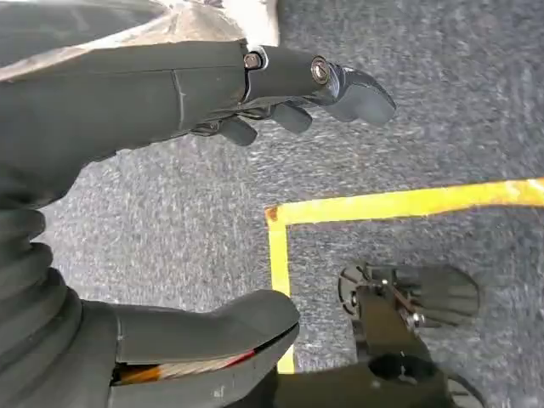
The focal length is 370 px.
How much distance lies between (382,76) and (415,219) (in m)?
0.26

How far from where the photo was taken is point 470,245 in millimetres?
549

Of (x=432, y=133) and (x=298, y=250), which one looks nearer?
(x=432, y=133)

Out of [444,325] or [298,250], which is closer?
[444,325]

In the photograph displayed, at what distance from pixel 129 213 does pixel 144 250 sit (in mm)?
118

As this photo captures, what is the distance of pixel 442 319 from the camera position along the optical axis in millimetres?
563

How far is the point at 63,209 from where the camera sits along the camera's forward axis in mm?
1276

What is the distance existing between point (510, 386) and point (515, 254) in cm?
20.1

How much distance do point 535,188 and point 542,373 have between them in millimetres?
271

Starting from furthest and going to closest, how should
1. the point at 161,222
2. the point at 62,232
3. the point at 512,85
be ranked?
the point at 62,232 → the point at 161,222 → the point at 512,85

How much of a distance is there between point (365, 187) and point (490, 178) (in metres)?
0.20

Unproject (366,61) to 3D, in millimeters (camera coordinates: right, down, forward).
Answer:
(171, -256, 643)

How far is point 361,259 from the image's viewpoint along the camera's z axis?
0.66m

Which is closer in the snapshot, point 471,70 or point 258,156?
point 471,70

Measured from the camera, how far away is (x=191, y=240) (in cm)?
92.7

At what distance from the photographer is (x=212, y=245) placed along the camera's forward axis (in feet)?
2.90

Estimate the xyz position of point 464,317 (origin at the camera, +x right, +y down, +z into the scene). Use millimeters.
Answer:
(303, 179, 549)

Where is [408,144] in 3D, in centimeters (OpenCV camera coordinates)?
(23.2, -10.1, 60.4)

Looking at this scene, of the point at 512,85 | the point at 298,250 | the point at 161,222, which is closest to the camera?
the point at 512,85

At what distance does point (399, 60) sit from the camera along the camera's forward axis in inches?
24.04

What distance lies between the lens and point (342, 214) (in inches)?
26.75

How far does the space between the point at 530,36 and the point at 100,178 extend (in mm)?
1121

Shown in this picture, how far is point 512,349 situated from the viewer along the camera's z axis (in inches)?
20.36
